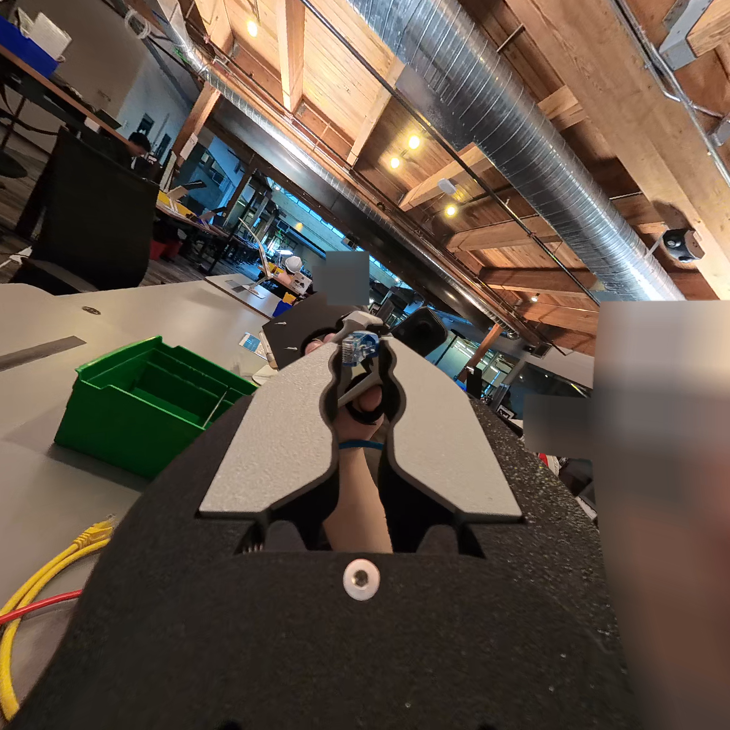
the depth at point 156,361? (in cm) 53.0
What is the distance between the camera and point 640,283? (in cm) 276.8
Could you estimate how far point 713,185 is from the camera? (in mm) 2084
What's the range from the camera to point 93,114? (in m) 1.911
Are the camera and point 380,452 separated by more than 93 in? Nope
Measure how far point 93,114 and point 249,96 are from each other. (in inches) 149.1
